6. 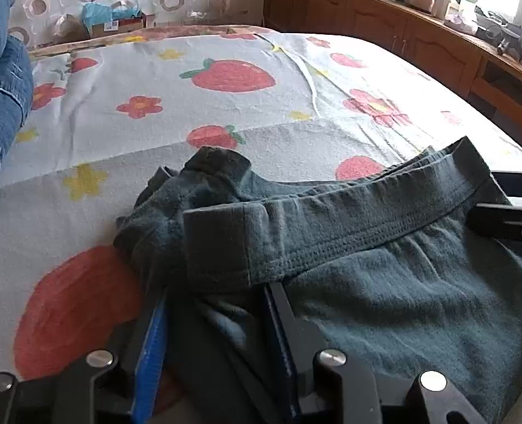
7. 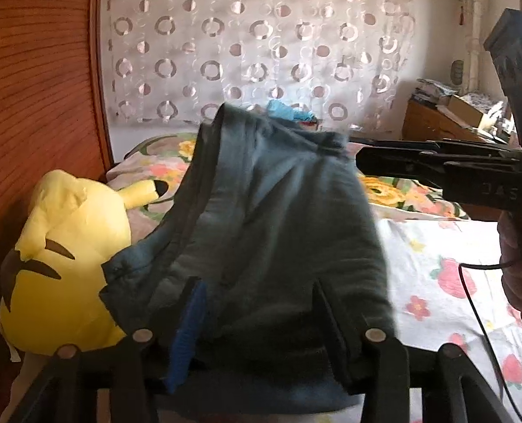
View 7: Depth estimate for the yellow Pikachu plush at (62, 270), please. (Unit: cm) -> 31.9 centimeters
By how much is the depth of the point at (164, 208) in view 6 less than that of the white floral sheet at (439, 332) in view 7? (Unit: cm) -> 8.7 centimeters
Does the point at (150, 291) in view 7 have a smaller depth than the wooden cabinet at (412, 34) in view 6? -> yes
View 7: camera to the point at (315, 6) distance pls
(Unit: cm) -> 141.8 centimeters
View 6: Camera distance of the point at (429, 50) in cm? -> 119.1 centimeters
